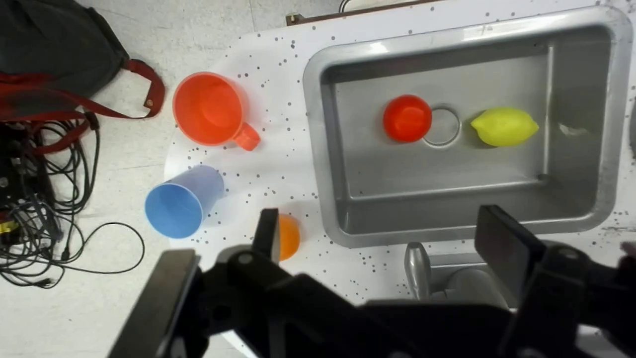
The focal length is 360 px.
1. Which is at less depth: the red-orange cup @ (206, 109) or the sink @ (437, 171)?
the red-orange cup
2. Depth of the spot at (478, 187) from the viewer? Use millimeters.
~374 mm
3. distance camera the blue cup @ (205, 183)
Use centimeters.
~31.4 cm
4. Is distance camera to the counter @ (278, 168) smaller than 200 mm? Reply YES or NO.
NO
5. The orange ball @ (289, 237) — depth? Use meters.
~0.327 m
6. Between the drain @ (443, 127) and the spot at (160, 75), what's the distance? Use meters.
~0.762 m
